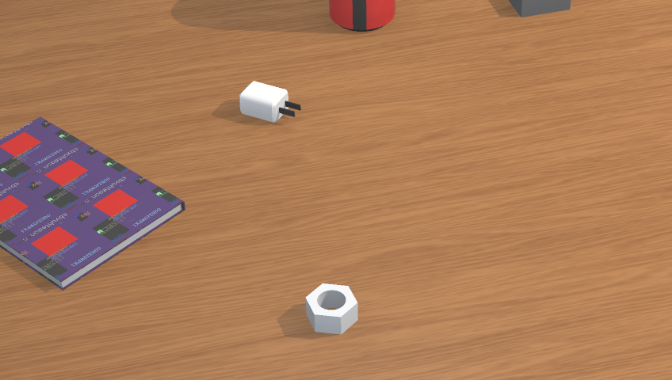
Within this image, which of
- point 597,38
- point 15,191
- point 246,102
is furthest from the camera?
point 597,38

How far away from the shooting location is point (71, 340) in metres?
1.11

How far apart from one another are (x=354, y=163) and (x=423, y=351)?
263 mm

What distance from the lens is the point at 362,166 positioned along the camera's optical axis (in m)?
1.29

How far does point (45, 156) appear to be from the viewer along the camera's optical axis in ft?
4.25

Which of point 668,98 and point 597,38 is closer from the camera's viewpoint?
point 668,98

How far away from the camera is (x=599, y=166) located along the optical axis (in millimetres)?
1280

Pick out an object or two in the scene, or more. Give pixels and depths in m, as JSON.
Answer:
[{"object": "book", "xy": [71, 203], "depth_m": 1.237}, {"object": "nut", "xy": [334, 317], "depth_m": 1.096}]

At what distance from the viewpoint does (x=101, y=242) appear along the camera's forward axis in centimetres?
119.2

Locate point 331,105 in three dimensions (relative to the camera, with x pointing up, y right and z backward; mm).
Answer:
(87, -5, -1372)

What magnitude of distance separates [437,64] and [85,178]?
0.40 m

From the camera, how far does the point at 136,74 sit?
4.685ft

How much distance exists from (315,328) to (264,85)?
340mm

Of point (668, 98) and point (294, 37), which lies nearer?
point (668, 98)

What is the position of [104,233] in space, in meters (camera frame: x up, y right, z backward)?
(-0.039, -0.210, -1.202)

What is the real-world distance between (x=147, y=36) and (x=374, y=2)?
0.26m

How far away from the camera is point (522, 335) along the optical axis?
1.10m

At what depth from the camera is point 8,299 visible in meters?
1.15
